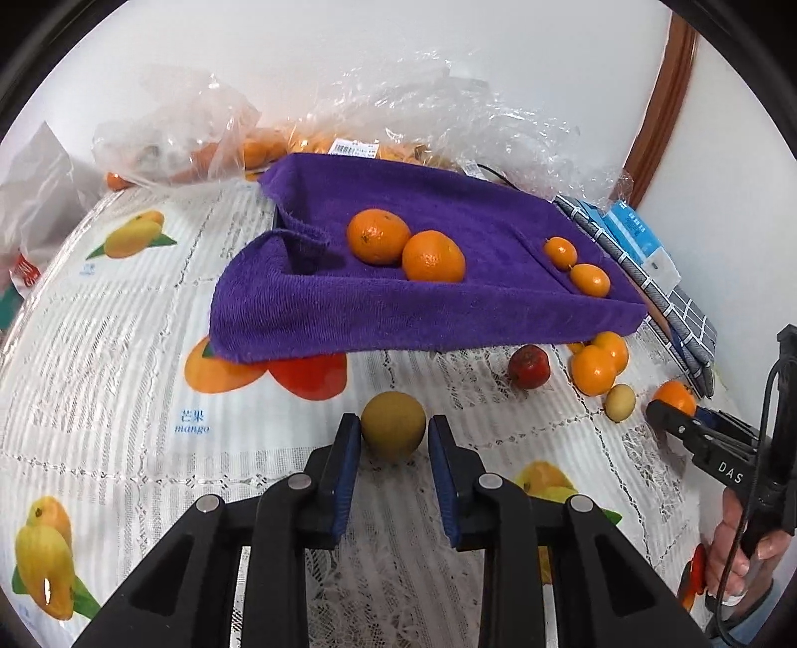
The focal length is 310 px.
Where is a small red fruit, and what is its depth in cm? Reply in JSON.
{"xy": [529, 370], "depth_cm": 15.3}
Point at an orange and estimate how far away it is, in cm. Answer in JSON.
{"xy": [430, 257], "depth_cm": 16.9}
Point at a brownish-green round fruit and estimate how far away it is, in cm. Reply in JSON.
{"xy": [394, 419], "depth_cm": 11.0}
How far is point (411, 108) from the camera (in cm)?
33.2
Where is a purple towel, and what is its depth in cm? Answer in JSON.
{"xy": [294, 295], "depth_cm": 12.4}
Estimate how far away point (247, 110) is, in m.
0.237
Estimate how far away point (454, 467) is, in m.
0.082
